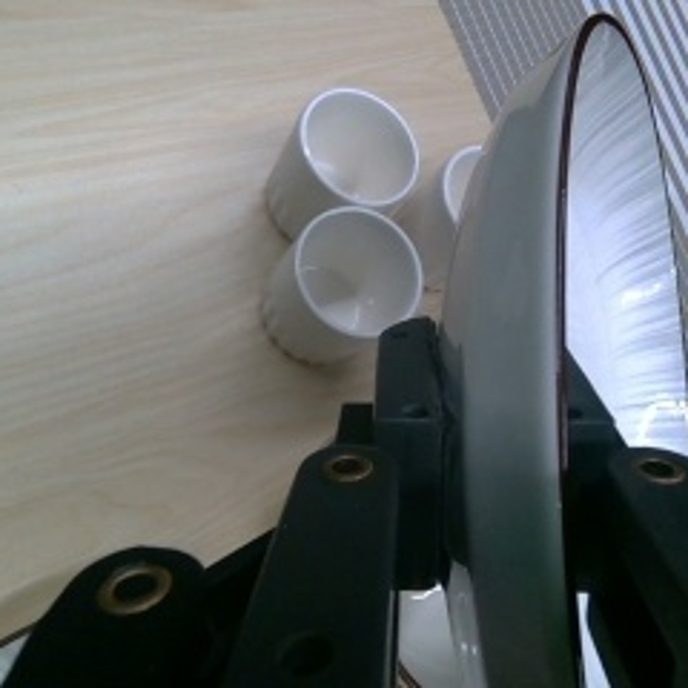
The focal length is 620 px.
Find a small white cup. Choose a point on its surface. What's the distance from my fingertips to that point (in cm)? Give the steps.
Where the fingertips would meet: at (464, 386), depth ≈ 11.4 cm
Small white cup: at (348, 164), depth ≈ 34.3 cm
Forward = object depth − fingertip depth = 34.3 − 11.4 = 22.9 cm
Right of the fingertips ≈ -4.4 cm
Down from the fingertips ≈ -10.7 cm
Total distance = √(forward² + right² + down²) = √(22.9² + (-4.4)² + (-10.7)²) = 25.7 cm
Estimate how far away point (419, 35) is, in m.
0.423
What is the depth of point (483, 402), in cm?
7.9
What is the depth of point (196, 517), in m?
0.289
